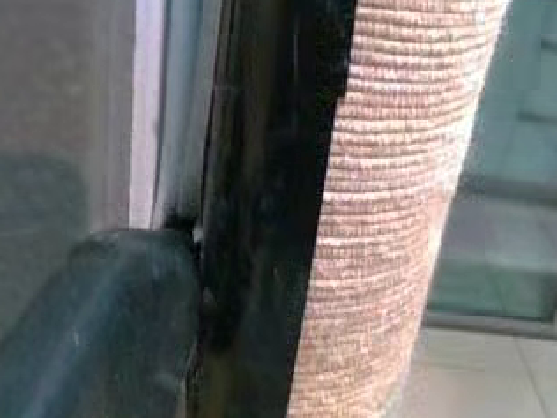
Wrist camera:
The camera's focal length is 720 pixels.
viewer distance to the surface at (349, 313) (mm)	96
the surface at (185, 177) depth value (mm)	93
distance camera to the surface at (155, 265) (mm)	87
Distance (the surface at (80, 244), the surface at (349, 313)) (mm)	35
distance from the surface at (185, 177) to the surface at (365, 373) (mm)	38
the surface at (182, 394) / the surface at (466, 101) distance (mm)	55
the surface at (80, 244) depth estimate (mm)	87
